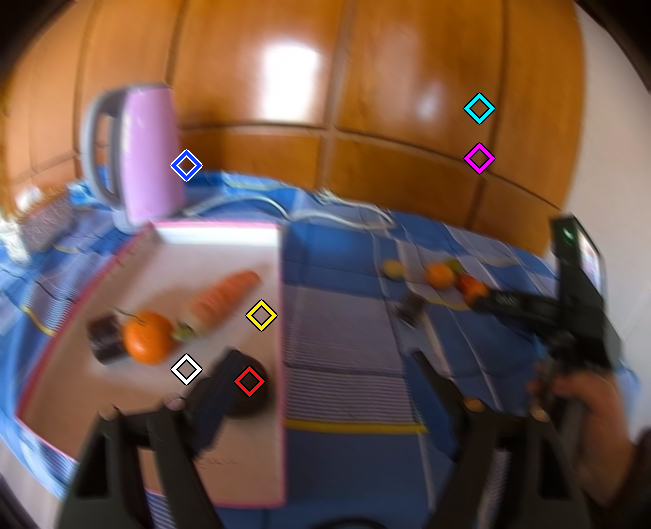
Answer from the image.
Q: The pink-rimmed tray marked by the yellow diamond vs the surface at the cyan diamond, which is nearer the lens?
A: pink-rimmed tray marked by the yellow diamond
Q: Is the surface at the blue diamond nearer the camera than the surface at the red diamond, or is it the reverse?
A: surface at the red diamond
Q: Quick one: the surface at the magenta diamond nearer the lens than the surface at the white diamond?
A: no
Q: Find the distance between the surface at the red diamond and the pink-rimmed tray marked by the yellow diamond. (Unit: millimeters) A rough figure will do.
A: 84
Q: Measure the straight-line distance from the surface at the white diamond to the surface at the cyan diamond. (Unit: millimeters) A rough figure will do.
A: 692
